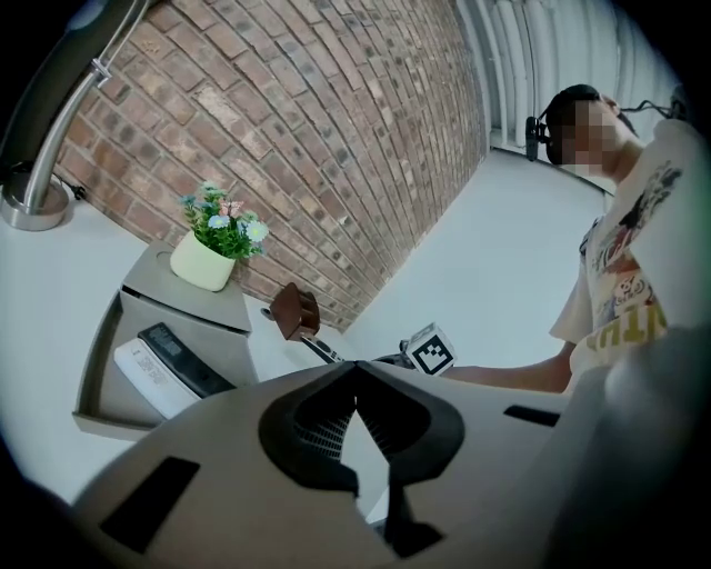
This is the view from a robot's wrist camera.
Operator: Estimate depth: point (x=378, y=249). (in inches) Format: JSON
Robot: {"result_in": 30.8}
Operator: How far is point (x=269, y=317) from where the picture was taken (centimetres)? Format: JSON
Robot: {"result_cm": 49.0}
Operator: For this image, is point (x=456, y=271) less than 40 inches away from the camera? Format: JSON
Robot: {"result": true}
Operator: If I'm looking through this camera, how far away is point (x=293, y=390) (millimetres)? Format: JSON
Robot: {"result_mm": 69}
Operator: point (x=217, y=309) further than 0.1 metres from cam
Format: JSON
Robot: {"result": true}
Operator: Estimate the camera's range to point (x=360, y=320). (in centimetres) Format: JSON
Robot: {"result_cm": 97.8}
